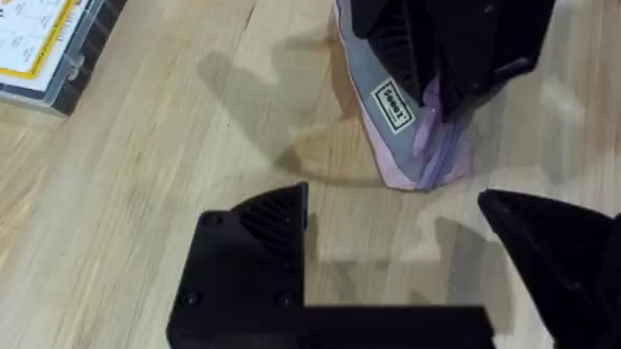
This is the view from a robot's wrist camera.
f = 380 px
Give me the depth of the spot at column 423, row 160. I need it in inches. Answer in a sentence.
Answer:
The image puts the spot at column 423, row 160 at a depth of 10.9 in.
What's the depth of the spot at column 369, row 218 in this frame? I need it in inches. Answer in a sentence.
Answer:
Measured from the camera, the spot at column 369, row 218 is 12.4 in away.
What is the depth value of the spot at column 252, row 111? I need it in inches. Answer in a sentence.
Answer:
As far as I can tell, the spot at column 252, row 111 is 13.9 in from the camera.
Does the spot at column 148, row 254 lie beyond 10 in of the camera?
Answer:
Yes.
Camera-to-spot at column 255, row 255 range? I need it in inches. Answer in a sentence.
Answer:
The distance between the lens and the spot at column 255, row 255 is 5.5 in.
What's the distance to the spot at column 282, row 165 from the camera position? I need it in inches. Answer in a sentence.
Answer:
The spot at column 282, row 165 appears at a camera distance of 13.2 in.
